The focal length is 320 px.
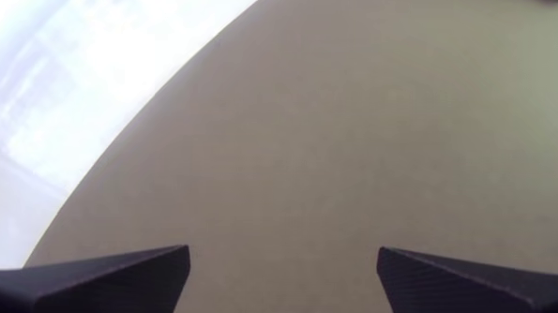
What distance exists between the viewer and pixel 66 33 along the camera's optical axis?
40.0 centimetres

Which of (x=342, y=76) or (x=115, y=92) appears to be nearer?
(x=342, y=76)

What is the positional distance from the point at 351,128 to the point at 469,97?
0.431 feet

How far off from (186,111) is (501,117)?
34.6 cm

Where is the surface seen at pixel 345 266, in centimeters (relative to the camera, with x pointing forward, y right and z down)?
(24.4, 5.3, 8.8)

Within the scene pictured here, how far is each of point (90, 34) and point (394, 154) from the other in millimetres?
479

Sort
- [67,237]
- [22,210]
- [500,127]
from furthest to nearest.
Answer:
[22,210] > [67,237] > [500,127]

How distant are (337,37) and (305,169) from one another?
7.04 inches

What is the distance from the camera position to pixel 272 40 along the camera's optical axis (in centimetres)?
39.2

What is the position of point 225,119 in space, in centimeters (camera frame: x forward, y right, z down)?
(34.6, -5.8, -4.0)

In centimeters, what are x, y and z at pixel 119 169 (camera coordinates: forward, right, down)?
(35.5, -19.1, 1.3)

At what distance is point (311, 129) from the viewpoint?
313 millimetres

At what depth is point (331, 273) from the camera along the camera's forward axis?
24.4cm

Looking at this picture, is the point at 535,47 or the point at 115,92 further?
the point at 115,92

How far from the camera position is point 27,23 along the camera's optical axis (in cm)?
34.0

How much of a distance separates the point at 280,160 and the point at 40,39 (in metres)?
0.412

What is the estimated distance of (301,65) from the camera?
358 millimetres

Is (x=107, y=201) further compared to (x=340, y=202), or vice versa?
(x=107, y=201)

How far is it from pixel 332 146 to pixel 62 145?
459mm

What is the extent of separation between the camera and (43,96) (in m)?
0.414

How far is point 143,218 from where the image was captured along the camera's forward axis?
31.3cm

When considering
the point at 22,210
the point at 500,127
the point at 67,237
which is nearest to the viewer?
the point at 500,127

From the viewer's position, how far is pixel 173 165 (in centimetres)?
33.5
